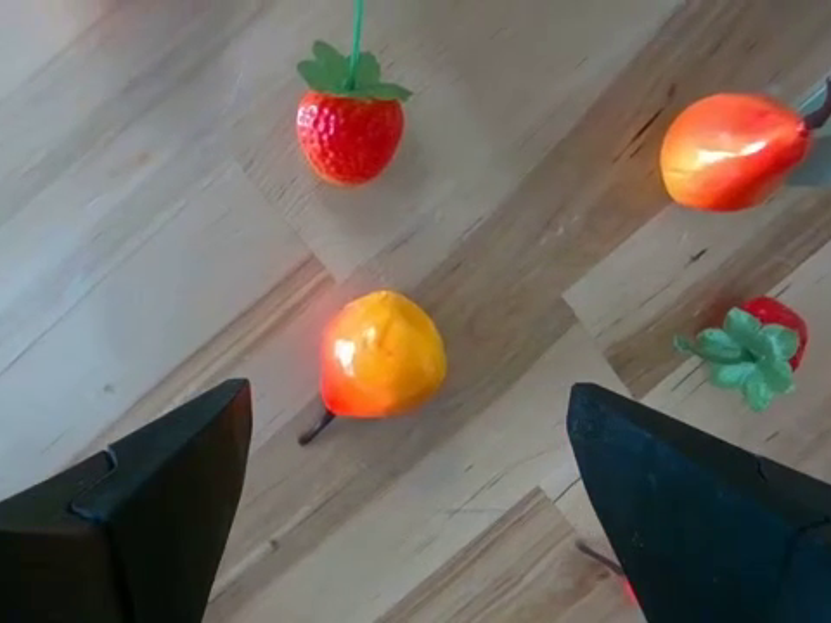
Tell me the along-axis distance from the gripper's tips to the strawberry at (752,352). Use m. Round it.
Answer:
0.05m
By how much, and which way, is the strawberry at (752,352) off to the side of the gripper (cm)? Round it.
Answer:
right by 10cm
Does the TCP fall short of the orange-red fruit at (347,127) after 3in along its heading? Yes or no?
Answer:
no
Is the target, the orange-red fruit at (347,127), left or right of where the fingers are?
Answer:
left
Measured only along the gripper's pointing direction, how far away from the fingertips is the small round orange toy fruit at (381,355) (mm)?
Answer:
24mm
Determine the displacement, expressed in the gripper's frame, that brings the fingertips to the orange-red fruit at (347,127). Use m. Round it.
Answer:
left by 0.01m; up by 0.05m; forward by 0.04m
